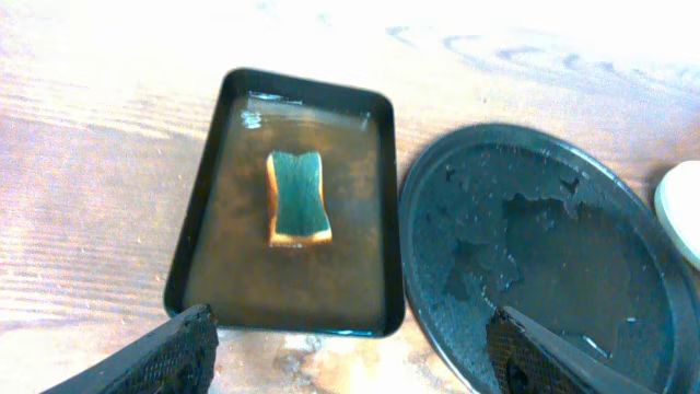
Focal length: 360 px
With respect to the gripper, is the green sponge near column 300, row 224 located on the left or on the right? Answer in a sentence.
=> The side of the gripper that the green sponge near column 300, row 224 is on is the left.
What is the distance between the camera and the green sponge near column 300, row 224? Answer in a sentence.
=> The distance between the lens and the green sponge near column 300, row 224 is 31.5 cm.
